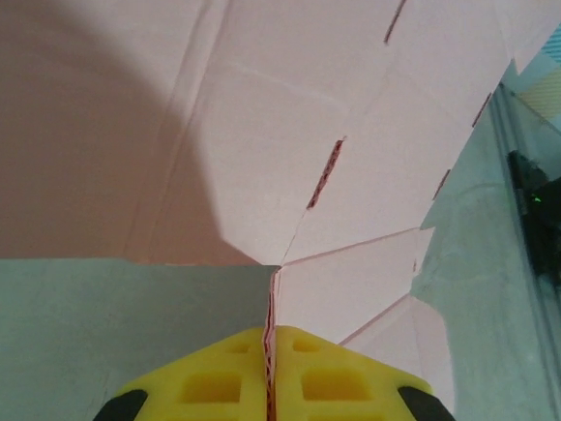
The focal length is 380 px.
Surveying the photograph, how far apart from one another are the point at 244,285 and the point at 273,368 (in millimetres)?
150

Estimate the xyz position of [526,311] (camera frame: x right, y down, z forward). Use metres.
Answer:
(0.235, 0.096, 0.369)

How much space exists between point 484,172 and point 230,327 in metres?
0.397

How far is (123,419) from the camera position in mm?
55

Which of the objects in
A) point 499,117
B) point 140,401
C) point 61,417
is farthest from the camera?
point 499,117

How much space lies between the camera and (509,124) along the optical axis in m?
0.604

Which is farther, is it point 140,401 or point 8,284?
point 8,284

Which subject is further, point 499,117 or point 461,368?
point 499,117

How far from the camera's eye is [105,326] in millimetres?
171

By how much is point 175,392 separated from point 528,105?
823mm

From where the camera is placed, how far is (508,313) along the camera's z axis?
35.1 cm

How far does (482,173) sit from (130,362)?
443 mm

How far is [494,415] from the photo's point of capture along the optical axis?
279mm

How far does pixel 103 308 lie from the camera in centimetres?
17.4

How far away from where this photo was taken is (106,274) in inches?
7.15

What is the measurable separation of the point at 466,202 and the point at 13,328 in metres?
0.404

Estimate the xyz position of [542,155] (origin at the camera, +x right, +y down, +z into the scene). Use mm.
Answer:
(418, -88, 615)

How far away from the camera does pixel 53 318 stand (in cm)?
16.1

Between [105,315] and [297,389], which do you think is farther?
[105,315]

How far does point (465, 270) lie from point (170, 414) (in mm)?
343

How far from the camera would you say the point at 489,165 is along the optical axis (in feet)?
1.597

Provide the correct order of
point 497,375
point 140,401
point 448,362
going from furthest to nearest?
point 497,375, point 448,362, point 140,401

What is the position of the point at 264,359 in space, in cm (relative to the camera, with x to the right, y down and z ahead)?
(-0.3, 2.9, 7.4)
